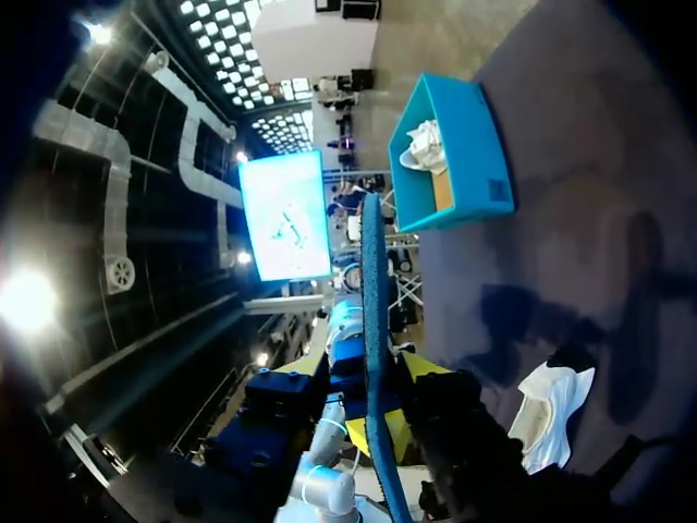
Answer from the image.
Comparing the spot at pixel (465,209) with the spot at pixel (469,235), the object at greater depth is the spot at pixel (469,235).
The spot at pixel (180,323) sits 373 cm from the camera.
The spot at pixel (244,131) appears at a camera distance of 578 cm.
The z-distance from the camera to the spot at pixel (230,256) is 566 cm.
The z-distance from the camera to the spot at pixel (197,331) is 421 cm.
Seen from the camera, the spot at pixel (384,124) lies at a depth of 373 cm.
